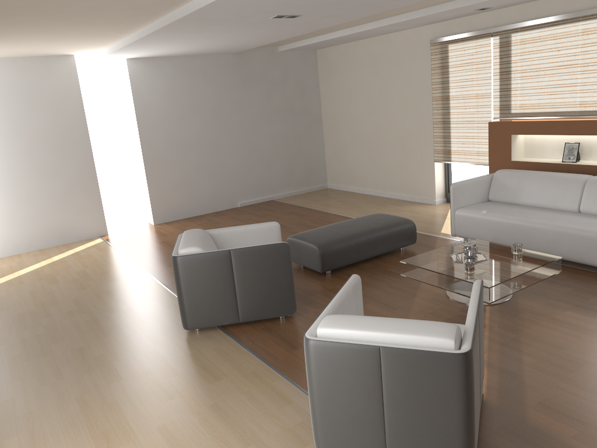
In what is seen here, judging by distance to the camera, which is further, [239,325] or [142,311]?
[142,311]

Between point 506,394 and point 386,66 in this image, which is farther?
point 386,66

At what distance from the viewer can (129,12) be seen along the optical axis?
14.9ft

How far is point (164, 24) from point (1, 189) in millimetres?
3651

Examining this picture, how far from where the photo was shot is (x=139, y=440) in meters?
2.84

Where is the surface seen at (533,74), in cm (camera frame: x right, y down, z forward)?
(270, -171, 592)

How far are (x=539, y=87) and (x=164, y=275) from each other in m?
4.71

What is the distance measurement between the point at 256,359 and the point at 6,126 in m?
5.32

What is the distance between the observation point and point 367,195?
28.8 ft

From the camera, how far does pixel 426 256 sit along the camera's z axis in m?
4.46

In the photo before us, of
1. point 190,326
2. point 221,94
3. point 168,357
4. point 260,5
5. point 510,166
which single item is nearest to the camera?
point 168,357

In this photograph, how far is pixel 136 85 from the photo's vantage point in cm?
767

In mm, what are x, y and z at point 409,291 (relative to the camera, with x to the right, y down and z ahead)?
(970, 588, 4516)

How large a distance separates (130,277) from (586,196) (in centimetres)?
475

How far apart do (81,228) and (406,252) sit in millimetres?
4774

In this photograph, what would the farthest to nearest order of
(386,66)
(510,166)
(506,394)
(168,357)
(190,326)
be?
(386,66) > (510,166) > (190,326) > (168,357) > (506,394)

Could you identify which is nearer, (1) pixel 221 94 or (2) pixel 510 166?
(2) pixel 510 166

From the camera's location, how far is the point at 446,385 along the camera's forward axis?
2.16 m

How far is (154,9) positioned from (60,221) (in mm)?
4037

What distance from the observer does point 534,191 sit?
5.47 metres

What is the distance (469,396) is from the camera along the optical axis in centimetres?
216

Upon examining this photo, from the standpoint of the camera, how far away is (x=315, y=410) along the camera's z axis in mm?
2453

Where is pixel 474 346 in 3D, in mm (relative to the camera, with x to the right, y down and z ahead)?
(754, 524, 2217)
